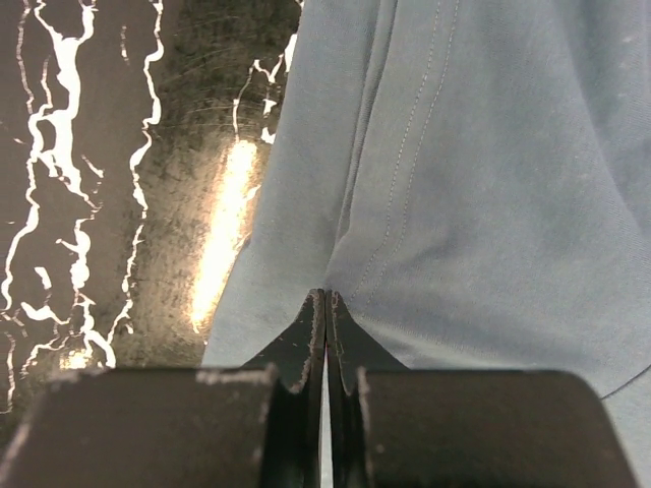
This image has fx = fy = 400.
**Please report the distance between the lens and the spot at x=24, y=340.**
About 0.20 metres from the camera.

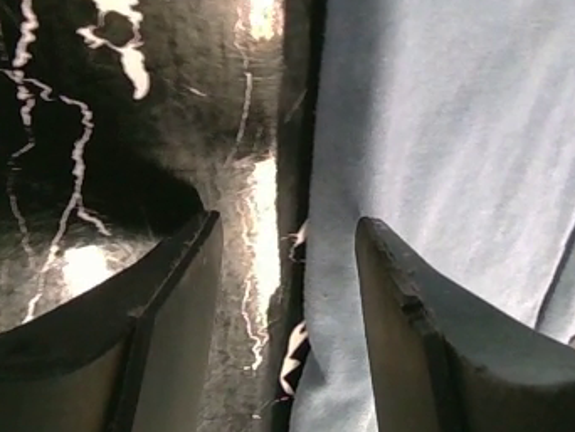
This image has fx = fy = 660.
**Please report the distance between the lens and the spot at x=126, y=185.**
About 0.13 metres from the camera.

